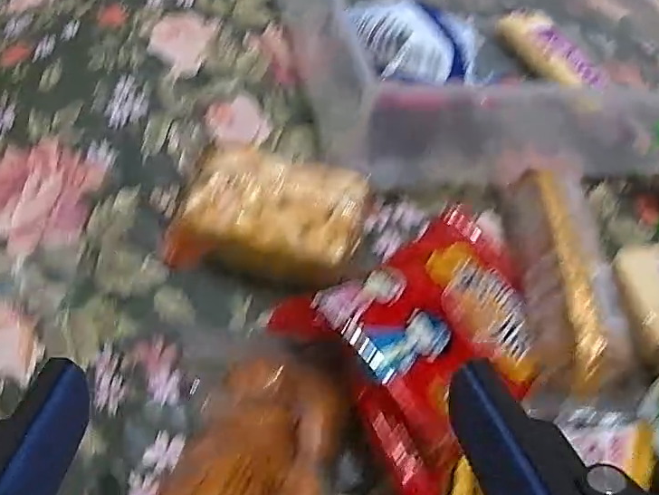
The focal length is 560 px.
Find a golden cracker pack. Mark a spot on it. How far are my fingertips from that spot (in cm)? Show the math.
Where the fingertips would meet: at (270, 362), depth ≈ 13.1 cm
Golden cracker pack: at (270, 218), depth ≈ 22.1 cm
Ahead = object depth - fingertip depth = 22.1 - 13.1 = 9.0 cm
Right of the fingertips ≈ 0.0 cm
Down from the fingertips ≈ -3.4 cm
Distance = √(ahead² + right² + down²) = √(9.0² + 0.0² + (-3.4)²) = 9.6 cm
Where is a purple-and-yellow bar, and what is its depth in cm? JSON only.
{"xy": [555, 50], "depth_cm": 31.5}
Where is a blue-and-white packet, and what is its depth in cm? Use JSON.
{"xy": [405, 34], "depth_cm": 25.8}
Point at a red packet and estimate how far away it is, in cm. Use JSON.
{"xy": [415, 330], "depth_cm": 18.3}
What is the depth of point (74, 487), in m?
0.178
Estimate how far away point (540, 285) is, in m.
0.208
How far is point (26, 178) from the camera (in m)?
0.245
